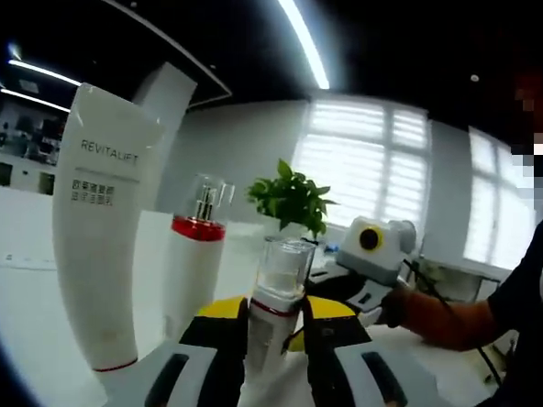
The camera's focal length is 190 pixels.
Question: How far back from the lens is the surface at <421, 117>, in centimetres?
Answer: 186.3

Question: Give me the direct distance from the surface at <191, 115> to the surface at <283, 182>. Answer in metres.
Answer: 3.752

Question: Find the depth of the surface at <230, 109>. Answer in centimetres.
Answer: 316.3

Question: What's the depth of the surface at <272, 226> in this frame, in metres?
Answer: 0.777

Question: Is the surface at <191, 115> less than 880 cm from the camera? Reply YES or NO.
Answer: YES

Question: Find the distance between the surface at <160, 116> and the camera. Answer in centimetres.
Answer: 220.1

